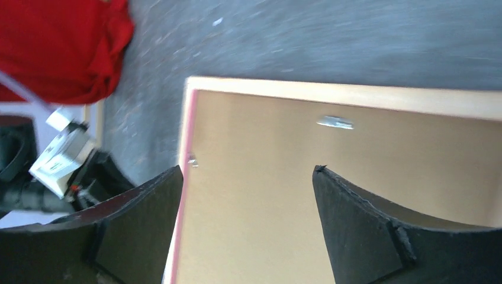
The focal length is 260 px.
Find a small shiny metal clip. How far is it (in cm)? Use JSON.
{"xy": [333, 121], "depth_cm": 22.1}
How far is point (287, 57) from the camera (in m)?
0.255
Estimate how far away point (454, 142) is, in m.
0.166
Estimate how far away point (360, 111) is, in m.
0.206
